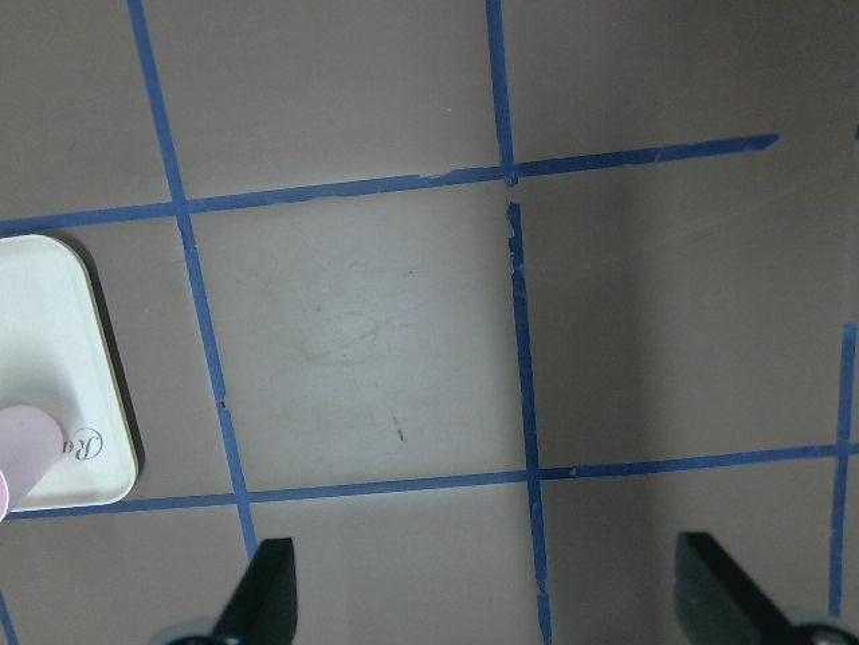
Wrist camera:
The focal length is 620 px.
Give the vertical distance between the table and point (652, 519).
0 millimetres
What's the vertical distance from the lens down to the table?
454 millimetres
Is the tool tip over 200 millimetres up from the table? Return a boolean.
True
